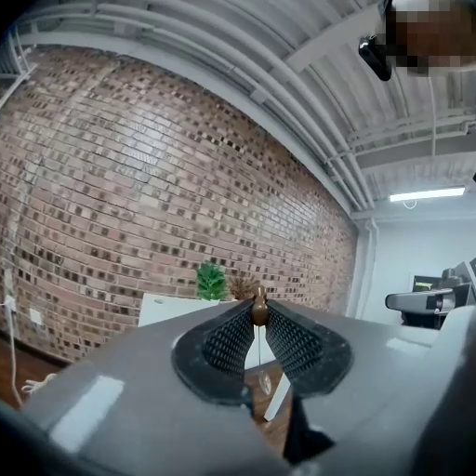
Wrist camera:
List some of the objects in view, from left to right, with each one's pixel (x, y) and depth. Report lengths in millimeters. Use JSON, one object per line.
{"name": "green plant", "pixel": [211, 281], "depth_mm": 727}
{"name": "green plant", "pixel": [242, 286], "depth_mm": 834}

